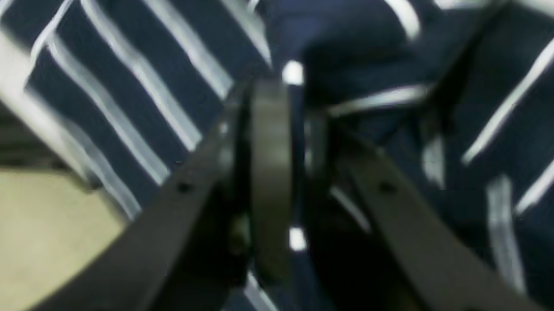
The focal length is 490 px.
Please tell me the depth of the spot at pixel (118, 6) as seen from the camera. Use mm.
The camera is 234 millimetres from the spot at pixel (118, 6).
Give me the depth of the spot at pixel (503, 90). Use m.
Somewhere near 0.186 metres.
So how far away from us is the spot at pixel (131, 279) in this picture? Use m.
The camera is 0.064 metres from the spot at pixel (131, 279).
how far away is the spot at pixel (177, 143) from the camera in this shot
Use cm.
It's about 22.7 centimetres away.
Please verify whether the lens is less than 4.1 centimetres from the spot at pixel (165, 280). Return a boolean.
False
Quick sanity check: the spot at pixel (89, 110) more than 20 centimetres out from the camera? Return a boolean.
True
